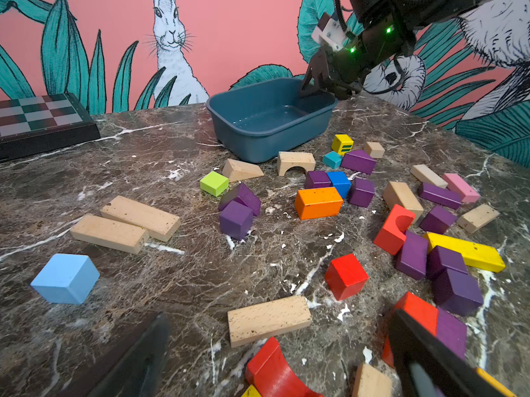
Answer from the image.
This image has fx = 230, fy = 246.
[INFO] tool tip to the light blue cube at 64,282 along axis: 3 inches
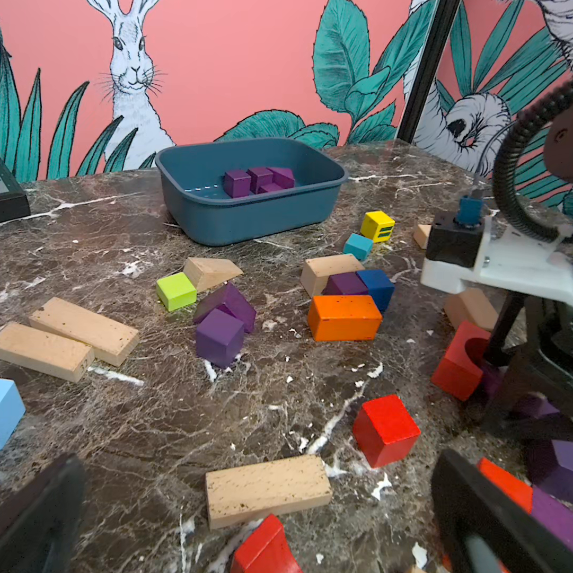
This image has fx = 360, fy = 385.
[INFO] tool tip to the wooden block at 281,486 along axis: 3 inches
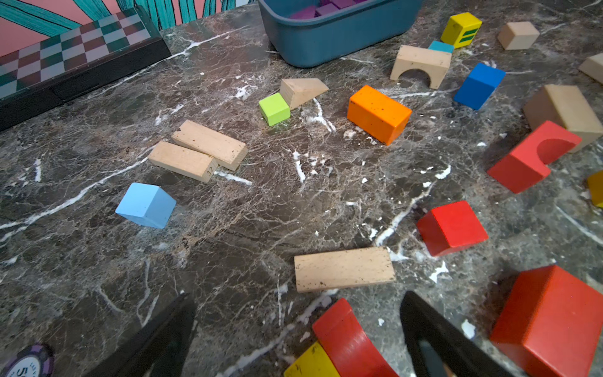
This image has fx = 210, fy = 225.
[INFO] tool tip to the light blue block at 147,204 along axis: 4 inches
